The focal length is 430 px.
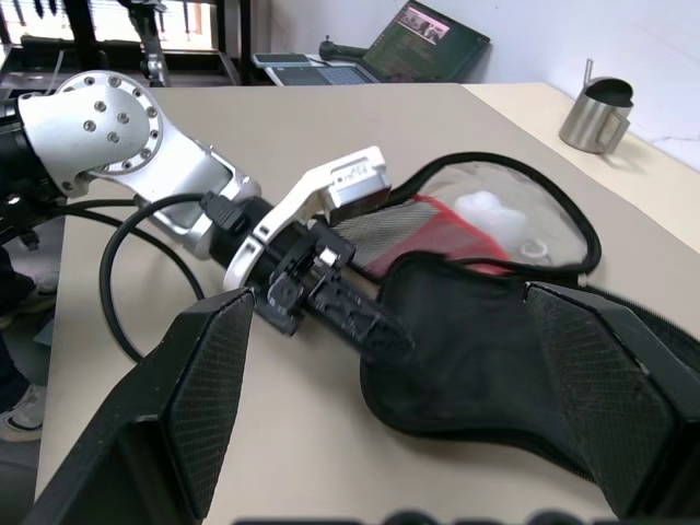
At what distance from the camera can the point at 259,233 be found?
9.29 inches

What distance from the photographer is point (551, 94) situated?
2.661 ft

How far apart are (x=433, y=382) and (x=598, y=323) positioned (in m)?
0.222

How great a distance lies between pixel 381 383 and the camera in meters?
0.274

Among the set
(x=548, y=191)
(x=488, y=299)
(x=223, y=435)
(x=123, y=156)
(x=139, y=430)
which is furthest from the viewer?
(x=548, y=191)

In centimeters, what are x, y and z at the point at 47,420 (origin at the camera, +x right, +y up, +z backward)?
(-17.1, -9.1, -24.1)

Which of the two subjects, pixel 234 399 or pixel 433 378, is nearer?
pixel 234 399

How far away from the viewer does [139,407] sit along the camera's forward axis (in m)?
0.060

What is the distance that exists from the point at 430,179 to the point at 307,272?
0.305m

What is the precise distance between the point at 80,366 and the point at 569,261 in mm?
427

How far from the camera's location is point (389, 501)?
0.781ft

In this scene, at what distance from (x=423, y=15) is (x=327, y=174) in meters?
1.084

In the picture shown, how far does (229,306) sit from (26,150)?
211 mm

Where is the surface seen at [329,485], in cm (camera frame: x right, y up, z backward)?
(-0.9, -12.5, -23.9)

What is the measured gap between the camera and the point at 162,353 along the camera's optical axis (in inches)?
2.77

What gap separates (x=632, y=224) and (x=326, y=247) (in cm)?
43.7

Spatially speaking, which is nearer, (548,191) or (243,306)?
(243,306)

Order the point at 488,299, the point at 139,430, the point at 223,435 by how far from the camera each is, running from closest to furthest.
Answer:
the point at 139,430 → the point at 223,435 → the point at 488,299

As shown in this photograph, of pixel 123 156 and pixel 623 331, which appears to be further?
pixel 123 156

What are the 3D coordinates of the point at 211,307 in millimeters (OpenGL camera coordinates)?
(-27, -9, -85)

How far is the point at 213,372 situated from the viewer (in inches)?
3.02

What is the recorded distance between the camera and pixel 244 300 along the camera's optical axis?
9.9 cm

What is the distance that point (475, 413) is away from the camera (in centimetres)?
27.1
